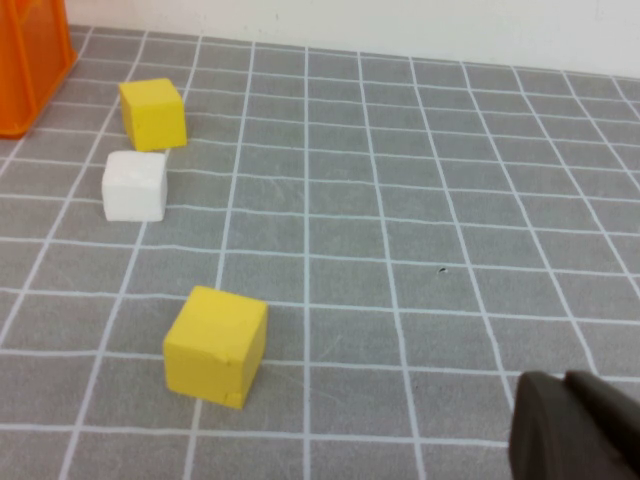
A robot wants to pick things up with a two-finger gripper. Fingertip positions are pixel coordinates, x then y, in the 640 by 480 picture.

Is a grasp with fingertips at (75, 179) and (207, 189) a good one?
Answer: Yes

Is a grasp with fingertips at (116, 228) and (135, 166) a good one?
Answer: Yes

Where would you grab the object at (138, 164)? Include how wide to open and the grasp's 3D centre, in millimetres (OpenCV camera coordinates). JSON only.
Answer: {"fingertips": [[89, 194], [185, 196]], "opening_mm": 55, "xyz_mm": [-108, -35, 365]}

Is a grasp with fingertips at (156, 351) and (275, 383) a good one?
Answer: Yes

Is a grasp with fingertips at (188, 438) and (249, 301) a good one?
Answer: Yes

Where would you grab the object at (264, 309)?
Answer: [[159, 344], [279, 376]]

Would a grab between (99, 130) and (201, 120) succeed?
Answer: Yes

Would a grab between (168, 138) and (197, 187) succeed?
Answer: No

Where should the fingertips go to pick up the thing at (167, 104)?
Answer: [[110, 132], [193, 121]]

